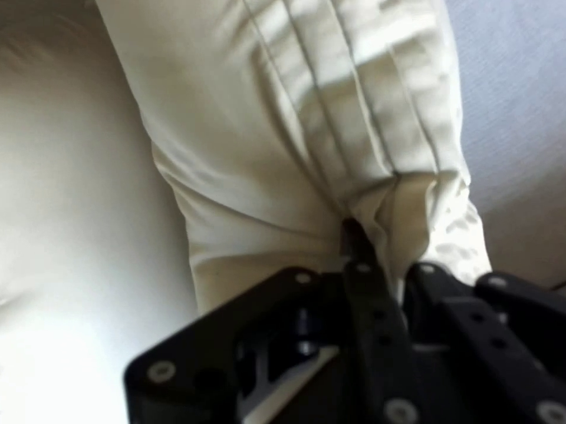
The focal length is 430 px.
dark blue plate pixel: Dark blue plate not visible.
